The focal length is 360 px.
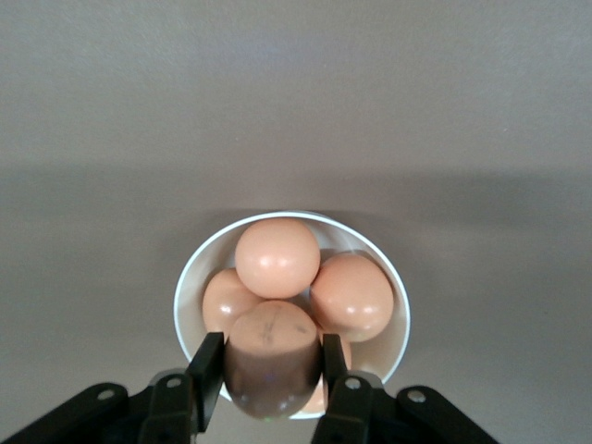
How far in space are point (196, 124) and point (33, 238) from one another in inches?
5.12

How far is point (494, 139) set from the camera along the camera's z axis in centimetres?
19.0

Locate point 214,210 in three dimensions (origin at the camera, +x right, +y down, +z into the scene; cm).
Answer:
(-4.9, -0.8, 21.0)

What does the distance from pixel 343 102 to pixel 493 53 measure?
0.255 ft

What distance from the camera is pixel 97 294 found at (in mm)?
232

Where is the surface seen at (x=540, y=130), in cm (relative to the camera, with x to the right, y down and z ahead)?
(12.8, -4.9, 18.7)

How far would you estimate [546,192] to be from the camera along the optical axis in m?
0.197

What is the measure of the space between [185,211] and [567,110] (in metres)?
0.214

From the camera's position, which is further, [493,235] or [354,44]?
[493,235]

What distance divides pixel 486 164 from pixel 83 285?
255 mm

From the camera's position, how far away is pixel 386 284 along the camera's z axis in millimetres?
175

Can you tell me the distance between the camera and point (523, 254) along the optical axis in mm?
208

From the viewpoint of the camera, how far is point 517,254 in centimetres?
20.9

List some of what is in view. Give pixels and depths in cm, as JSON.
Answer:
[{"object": "bowl", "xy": [189, 277], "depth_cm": 18.5}, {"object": "egg", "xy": [274, 356], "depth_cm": 14.2}]

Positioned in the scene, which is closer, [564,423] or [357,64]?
[357,64]

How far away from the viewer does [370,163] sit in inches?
7.76

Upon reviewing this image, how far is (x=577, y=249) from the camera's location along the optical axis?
20.6 cm
